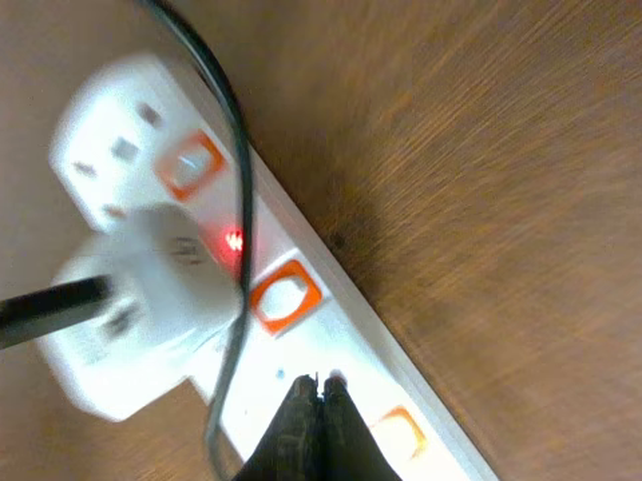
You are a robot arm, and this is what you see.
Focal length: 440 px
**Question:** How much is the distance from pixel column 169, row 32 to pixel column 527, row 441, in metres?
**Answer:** 0.208m.

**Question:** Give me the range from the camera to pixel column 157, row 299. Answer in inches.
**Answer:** 4.7in.

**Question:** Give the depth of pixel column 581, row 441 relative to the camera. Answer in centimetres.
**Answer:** 13.4cm.

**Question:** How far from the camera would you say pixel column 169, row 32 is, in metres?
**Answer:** 0.184m.

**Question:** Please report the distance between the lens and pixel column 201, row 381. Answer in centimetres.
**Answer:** 16.3cm.

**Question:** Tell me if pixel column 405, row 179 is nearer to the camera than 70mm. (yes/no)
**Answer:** No.

